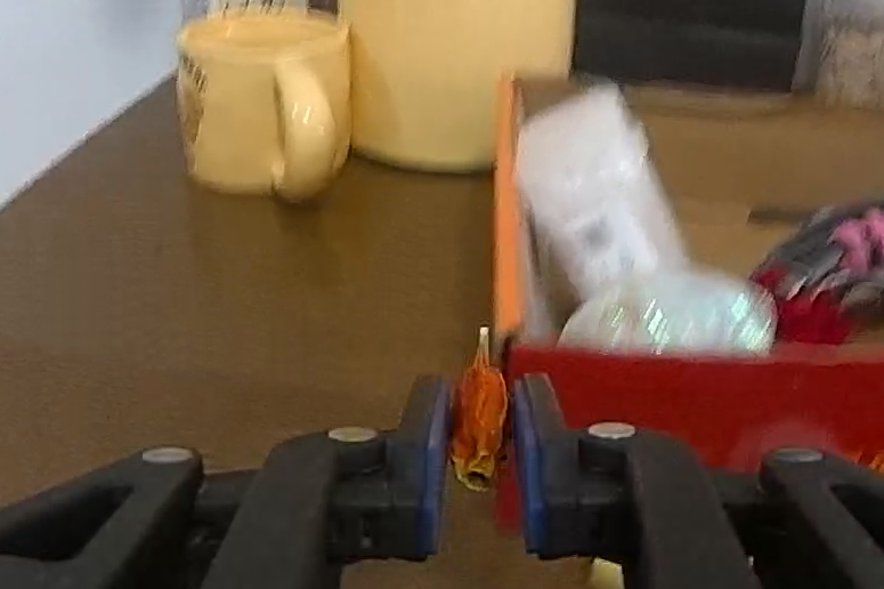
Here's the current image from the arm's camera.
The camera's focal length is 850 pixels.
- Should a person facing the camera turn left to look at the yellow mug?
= no
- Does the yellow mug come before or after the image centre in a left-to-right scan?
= before
